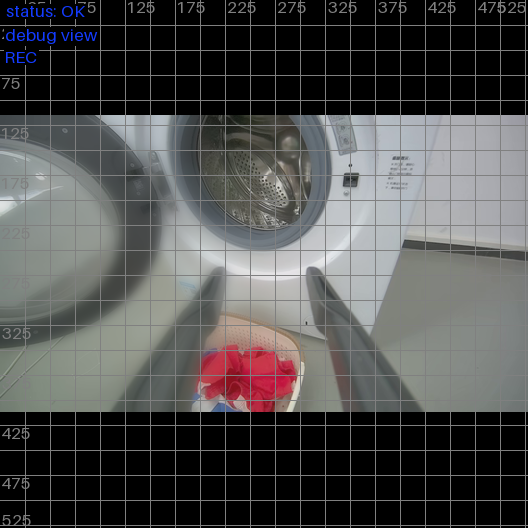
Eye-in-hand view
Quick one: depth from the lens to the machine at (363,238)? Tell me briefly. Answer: Somewhere near 362mm.
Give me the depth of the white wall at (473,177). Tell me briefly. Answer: Around 688mm.
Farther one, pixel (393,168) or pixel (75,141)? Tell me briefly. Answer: Farther: pixel (75,141)
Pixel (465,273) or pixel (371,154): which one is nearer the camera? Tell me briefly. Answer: Pretty sure it's pixel (371,154).
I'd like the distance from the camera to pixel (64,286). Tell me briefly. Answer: I'd estimate 399mm.
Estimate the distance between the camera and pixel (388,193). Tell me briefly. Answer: 303mm or so.
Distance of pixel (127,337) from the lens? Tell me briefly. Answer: About 731mm.
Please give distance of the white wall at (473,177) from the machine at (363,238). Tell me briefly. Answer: I'd say 719mm.
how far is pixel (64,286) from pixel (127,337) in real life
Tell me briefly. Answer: It comes to 409mm.
